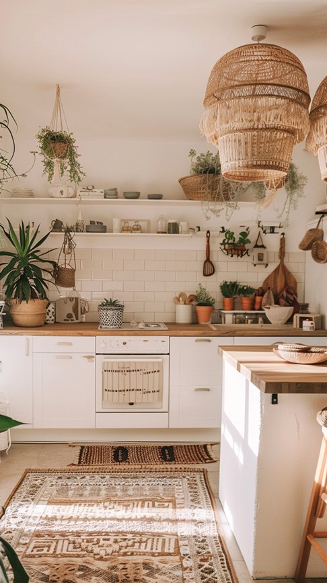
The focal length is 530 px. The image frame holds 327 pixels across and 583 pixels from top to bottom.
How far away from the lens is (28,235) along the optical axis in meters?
4.68

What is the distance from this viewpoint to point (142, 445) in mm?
4550

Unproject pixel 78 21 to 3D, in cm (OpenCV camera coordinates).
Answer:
(-46, -144, 287)

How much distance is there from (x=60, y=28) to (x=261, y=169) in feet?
4.78

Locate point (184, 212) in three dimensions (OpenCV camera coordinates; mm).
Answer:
(211, -780, 5270)

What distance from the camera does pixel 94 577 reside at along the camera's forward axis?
8.34ft

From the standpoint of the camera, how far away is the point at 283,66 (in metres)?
2.23

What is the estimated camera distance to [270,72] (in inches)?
87.2

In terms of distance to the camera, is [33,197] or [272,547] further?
[33,197]

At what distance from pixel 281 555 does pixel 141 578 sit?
69 cm

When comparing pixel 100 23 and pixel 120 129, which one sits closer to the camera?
pixel 100 23

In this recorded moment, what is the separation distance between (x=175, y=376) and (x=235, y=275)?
1339 mm

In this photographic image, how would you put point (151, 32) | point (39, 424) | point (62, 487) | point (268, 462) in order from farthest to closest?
point (39, 424) > point (62, 487) > point (151, 32) > point (268, 462)

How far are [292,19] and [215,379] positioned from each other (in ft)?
9.28

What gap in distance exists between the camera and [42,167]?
5.17 metres

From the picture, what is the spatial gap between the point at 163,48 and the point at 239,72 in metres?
1.14

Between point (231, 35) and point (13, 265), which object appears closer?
point (231, 35)

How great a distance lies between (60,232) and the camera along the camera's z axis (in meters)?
5.00

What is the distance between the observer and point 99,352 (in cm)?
449

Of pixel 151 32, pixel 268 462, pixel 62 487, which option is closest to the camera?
pixel 268 462

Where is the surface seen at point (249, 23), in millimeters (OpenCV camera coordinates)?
(466, -1442, 2874)

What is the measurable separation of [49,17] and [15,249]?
8.75 ft

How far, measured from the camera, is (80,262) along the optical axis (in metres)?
5.22
